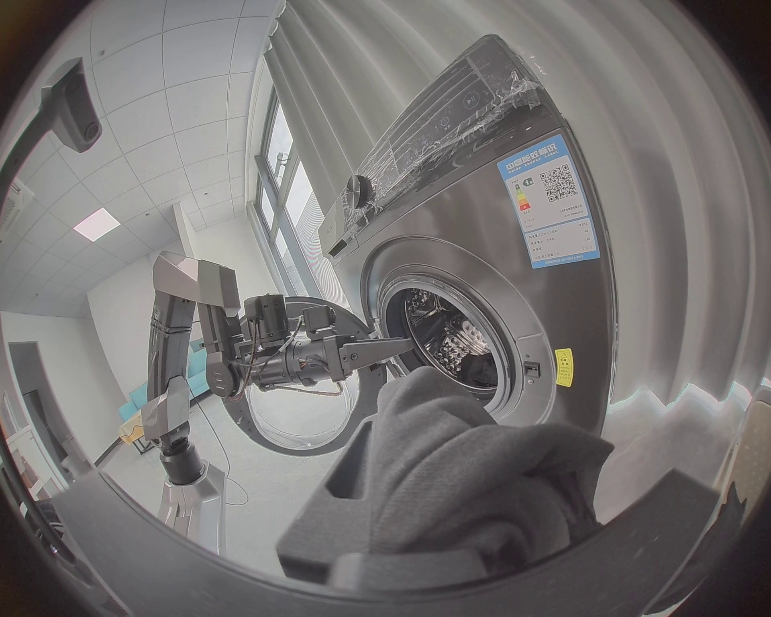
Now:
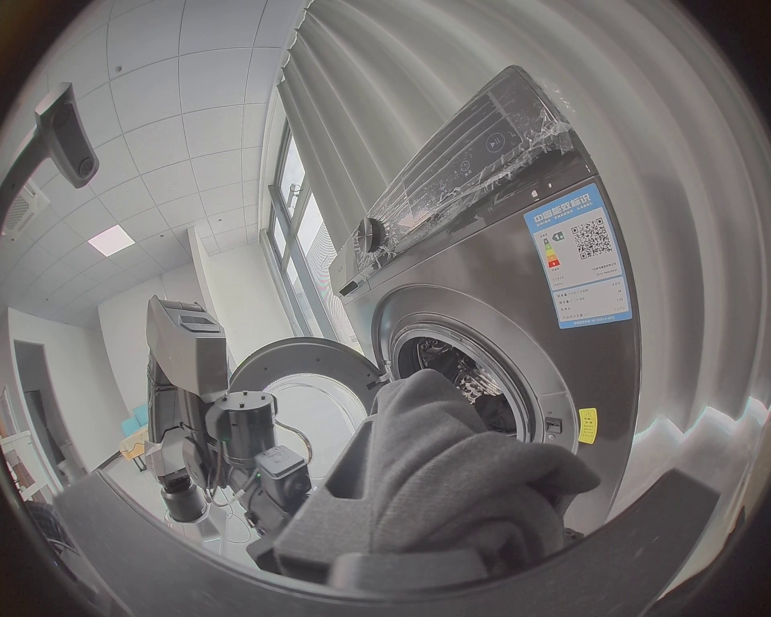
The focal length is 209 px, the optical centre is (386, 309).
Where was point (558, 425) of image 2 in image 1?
[536, 369]
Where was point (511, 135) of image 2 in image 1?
[485, 93]
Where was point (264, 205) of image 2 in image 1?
[250, 176]
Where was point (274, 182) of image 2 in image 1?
[261, 152]
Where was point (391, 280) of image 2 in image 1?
[378, 234]
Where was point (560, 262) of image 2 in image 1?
[530, 206]
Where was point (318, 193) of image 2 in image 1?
[306, 160]
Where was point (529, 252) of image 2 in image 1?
[502, 197]
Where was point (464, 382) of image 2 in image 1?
[451, 343]
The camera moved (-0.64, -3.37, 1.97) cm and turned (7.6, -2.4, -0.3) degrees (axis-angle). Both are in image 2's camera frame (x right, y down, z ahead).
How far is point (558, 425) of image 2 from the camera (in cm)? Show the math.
Same point in image 1: (536, 369)
Lens distortion: too large to triangulate
Depth by eye ~ 18.7 cm
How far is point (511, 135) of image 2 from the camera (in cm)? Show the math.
Same point in image 1: (485, 93)
Lens distortion: too large to triangulate
Depth by eye ~ 12.3 cm
